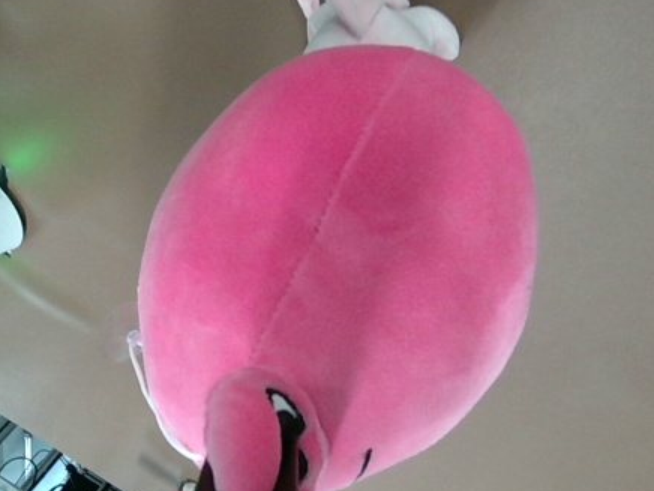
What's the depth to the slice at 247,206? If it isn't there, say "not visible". not visible
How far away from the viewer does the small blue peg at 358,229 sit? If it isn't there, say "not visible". not visible
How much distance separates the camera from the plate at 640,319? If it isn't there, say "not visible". not visible
Along the viewing direction, how far away is the point at 237,307? 15.5 cm from the camera.
The point at 93,431 or the point at 468,260: which one is nearer the camera? Closer: the point at 468,260
distance camera the toy at 360,227
If it isn't there, say "not visible". Looks like 16.6 cm.
